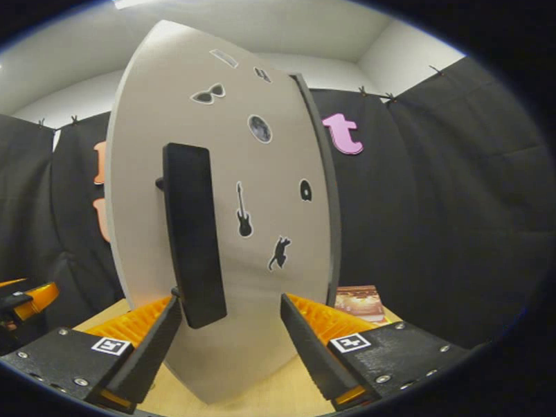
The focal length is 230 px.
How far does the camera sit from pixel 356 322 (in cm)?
9.9

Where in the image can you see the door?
(226, 250)

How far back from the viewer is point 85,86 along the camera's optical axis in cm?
90.4

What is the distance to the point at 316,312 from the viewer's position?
0.118m

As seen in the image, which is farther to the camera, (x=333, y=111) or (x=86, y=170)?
(x=333, y=111)

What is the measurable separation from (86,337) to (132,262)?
0.066 metres

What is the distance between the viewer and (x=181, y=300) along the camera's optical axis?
0.405 ft

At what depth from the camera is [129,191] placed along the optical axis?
0.112 meters

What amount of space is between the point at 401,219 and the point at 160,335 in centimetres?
125.9

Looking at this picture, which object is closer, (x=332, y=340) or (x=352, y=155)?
(x=332, y=340)

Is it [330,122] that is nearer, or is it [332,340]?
[332,340]

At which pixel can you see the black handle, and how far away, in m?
(192,236), 0.134 m

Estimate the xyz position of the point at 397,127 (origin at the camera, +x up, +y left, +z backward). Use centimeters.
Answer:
(56.4, -78.8, -116.9)

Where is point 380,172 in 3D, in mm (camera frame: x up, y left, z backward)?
(221, -582, -1128)

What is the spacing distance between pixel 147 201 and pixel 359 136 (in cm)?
127.8

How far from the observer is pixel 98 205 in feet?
2.873

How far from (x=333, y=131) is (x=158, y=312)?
128.0 cm

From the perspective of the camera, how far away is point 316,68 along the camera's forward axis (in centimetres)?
154.8

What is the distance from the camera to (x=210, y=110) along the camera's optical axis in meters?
0.179
